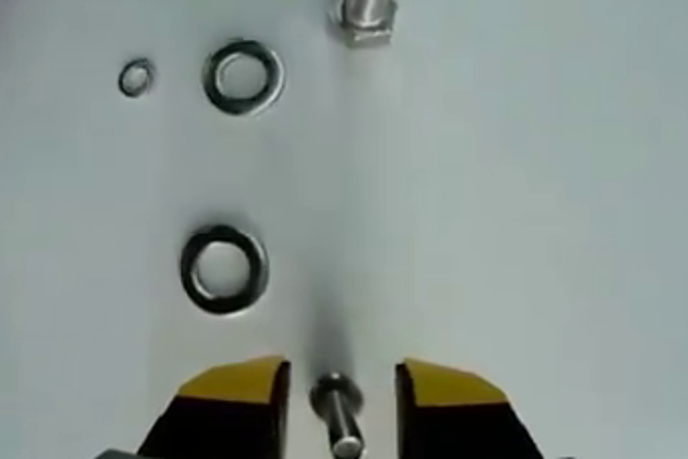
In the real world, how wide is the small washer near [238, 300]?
3.5 cm.
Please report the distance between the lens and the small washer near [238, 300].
15.6 cm.
